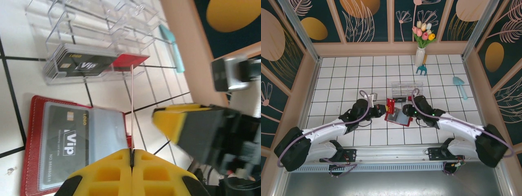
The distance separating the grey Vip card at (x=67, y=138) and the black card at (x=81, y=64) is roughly 9.6cm.
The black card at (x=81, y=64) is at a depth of 21.3cm.
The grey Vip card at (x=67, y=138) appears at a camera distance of 19.4cm.
